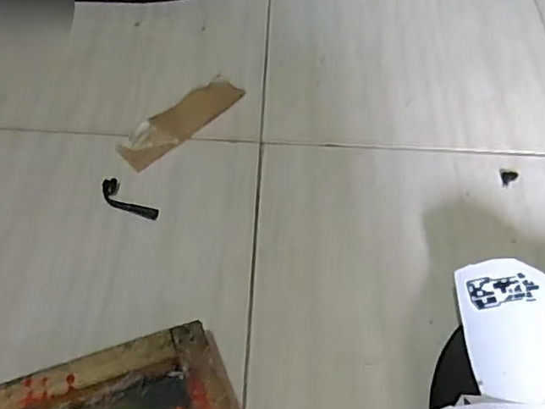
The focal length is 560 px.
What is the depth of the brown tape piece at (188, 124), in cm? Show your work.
Edge pixels: (124, 159), (234, 85)
Physical size ≈ 16.7 cm
Size in the image = √((234 − 124)² + (159 − 85)²) = 133 px
Depth = focal length × physical size ÷ size in the image = 560 × 16.7 ÷ 133 = 70.3 cm
